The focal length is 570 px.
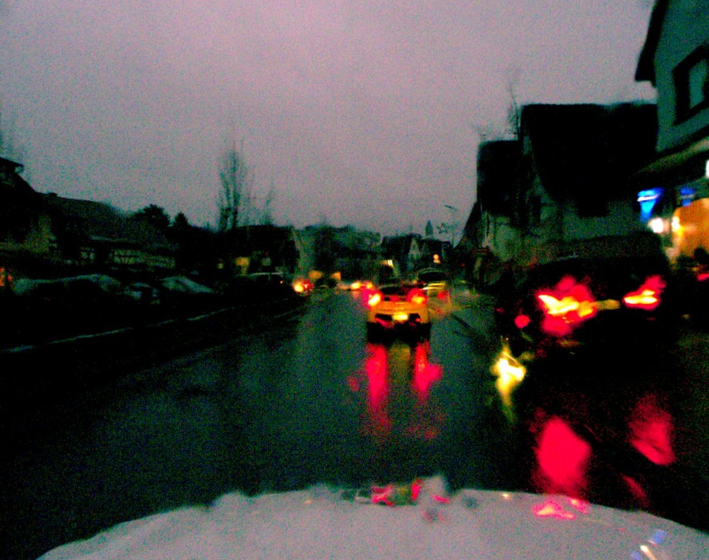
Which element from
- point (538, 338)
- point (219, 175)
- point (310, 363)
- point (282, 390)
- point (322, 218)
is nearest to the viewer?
point (282, 390)

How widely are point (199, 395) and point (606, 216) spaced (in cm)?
2282

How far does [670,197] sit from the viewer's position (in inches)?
527

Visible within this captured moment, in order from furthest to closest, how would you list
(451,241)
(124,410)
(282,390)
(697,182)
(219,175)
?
(451,241), (219,175), (697,182), (282,390), (124,410)

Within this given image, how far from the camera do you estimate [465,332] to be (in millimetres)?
15301

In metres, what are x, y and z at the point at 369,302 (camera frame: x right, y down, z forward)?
(0.39, 0.60, 15.48)

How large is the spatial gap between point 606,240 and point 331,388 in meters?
21.6

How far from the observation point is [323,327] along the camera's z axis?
17867 millimetres

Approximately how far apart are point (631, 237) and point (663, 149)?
1566 centimetres

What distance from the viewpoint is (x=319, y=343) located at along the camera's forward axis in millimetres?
13274

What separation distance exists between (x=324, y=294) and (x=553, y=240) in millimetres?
30753

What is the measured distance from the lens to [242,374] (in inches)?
360

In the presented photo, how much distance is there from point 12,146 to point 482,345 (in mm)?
13340

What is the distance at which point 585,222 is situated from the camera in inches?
1007

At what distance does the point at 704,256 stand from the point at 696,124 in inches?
110

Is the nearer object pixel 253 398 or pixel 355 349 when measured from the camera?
pixel 253 398

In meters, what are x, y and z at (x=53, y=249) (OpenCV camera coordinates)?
(-22.19, -2.19, 42.88)

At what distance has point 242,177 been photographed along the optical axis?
2199cm

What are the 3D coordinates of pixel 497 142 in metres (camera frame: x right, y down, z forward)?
(3.48, -3.31, 13.80)

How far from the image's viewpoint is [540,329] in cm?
837

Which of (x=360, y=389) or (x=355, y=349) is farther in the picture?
(x=355, y=349)

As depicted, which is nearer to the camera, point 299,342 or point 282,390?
point 282,390

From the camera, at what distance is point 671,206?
13.4m
